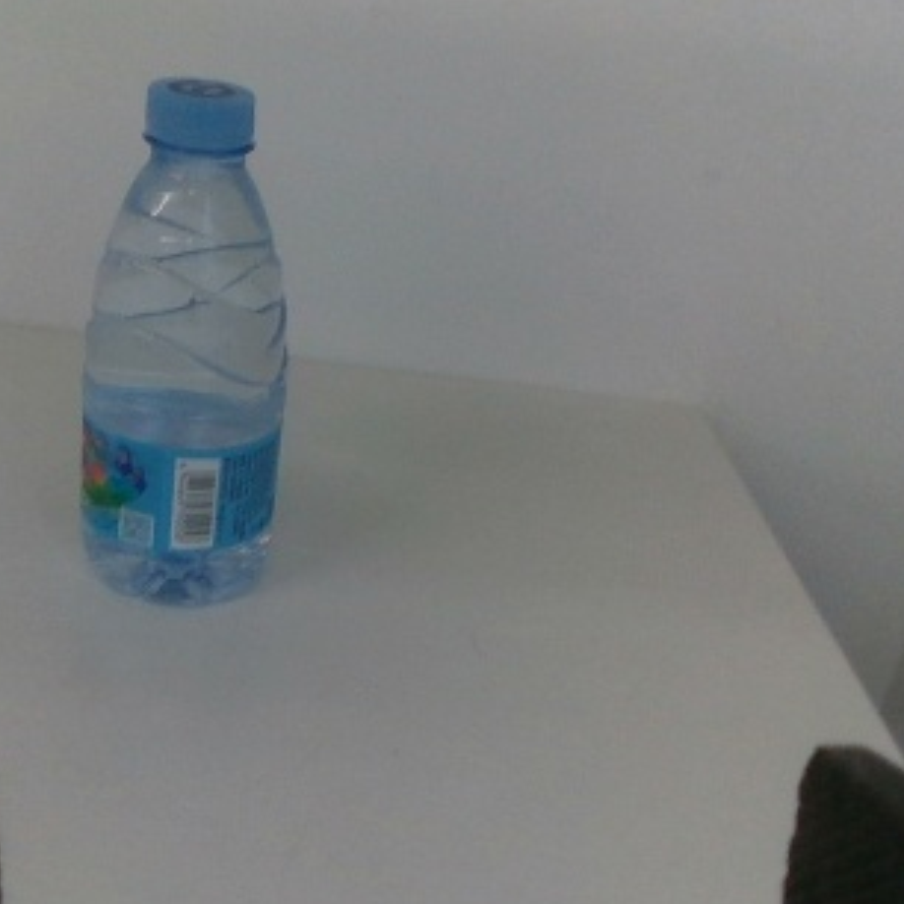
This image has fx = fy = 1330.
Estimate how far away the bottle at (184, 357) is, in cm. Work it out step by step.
Physical span ≈ 17.0 cm
Endpoints: (184, 78), (184, 604)
Apparent span = 604 - 78 = 526 px
Distance = focal length * physical span / apparent span = 1330 * 17.0 / 526 = 43.0 cm
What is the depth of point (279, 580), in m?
0.479
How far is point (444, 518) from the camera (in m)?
0.538
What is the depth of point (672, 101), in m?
0.596
